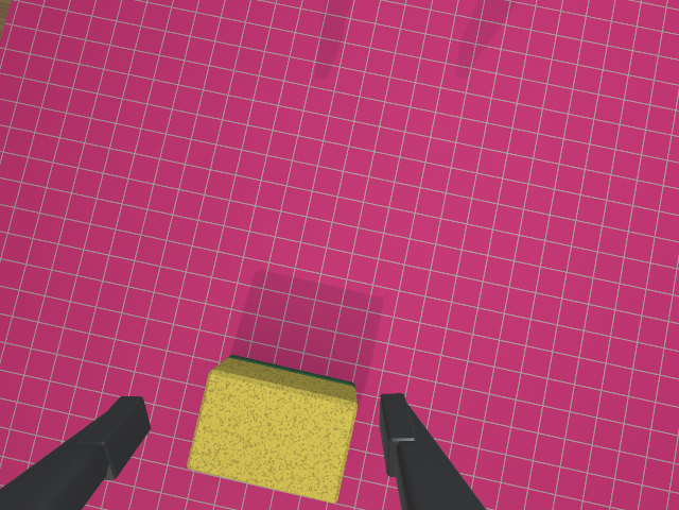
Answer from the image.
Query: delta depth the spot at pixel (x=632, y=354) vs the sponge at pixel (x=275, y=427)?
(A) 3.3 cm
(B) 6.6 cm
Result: A
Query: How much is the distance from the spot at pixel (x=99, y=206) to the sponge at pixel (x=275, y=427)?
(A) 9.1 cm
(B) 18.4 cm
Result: B
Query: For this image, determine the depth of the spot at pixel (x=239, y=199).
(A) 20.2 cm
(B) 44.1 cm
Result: A
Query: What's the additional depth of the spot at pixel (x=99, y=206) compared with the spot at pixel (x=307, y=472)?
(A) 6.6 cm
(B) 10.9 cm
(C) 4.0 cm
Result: C
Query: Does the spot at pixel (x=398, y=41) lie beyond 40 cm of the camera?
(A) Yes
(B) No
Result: B
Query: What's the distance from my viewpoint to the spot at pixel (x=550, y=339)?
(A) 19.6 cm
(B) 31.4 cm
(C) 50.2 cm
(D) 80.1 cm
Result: A
